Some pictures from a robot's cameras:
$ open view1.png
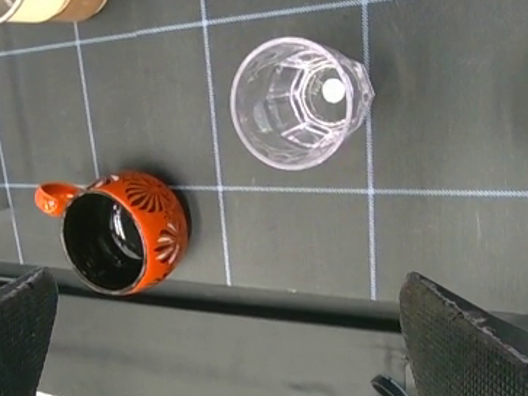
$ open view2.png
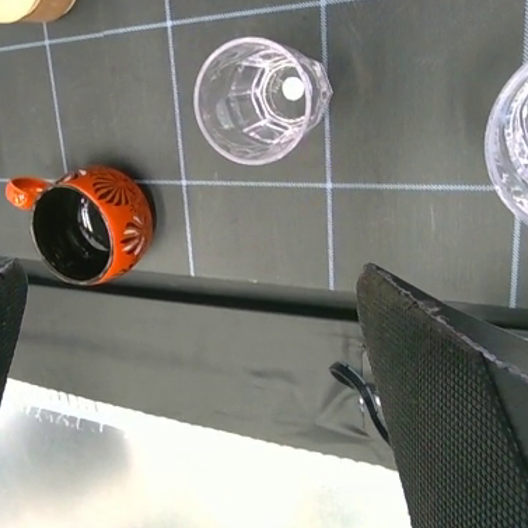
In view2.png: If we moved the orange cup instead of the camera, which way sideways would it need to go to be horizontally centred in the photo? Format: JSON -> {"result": "right"}
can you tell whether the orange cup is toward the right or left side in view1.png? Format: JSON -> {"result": "left"}
